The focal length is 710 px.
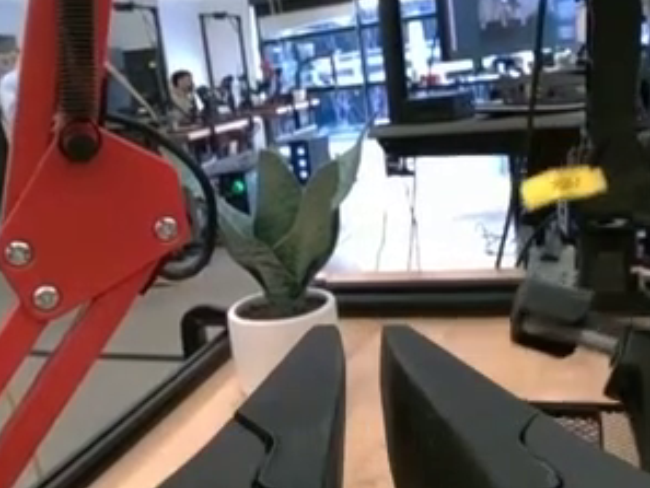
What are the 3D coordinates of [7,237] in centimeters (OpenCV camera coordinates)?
(-8.5, -0.2, 18.4)

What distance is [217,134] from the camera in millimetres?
5236

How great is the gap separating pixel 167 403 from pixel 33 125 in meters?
0.482

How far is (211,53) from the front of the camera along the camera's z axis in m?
5.280

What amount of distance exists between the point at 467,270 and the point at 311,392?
2.689 ft

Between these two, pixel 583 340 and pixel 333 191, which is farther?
pixel 333 191

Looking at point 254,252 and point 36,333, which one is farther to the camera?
point 254,252

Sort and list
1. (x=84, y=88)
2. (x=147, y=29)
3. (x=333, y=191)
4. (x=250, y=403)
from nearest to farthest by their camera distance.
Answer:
(x=250, y=403) → (x=84, y=88) → (x=333, y=191) → (x=147, y=29)

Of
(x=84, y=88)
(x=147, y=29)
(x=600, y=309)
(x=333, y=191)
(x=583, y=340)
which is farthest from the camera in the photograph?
(x=147, y=29)

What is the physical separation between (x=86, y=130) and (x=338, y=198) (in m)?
0.403

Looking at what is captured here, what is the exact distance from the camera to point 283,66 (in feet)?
17.475

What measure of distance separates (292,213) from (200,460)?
50.6 centimetres

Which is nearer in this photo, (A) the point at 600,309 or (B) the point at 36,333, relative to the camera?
(B) the point at 36,333

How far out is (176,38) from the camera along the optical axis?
531.4cm

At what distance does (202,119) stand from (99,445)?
16.051 feet

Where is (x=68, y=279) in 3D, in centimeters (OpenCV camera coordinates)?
(-7.1, 1.0, 19.1)

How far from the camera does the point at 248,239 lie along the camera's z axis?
0.588m

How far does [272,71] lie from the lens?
5.272m

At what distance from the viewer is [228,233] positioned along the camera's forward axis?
0.593 meters

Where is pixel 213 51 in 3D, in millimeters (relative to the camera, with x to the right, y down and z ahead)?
(-855, -1461, 5292)

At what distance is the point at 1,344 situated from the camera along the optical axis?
7.58 inches

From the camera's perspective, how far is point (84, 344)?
0.655 ft
